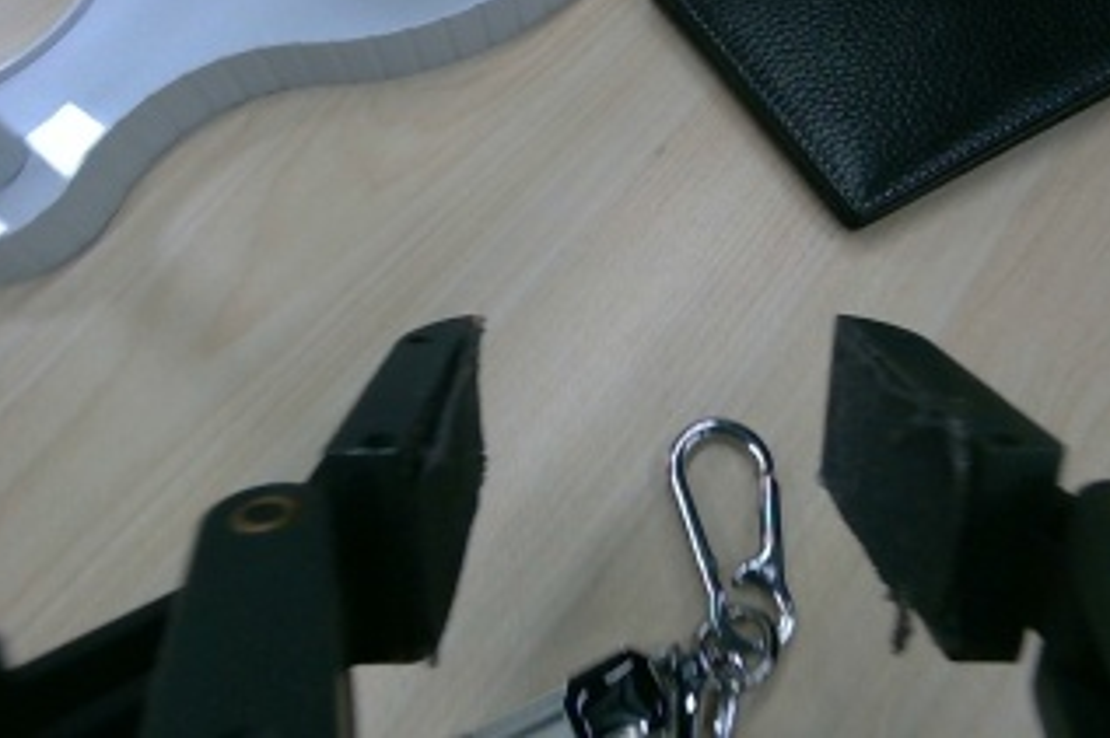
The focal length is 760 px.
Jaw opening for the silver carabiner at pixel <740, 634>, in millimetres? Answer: 16 mm
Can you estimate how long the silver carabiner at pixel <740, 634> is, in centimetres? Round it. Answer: 5 cm
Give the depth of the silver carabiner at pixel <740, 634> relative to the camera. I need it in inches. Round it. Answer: 6 in
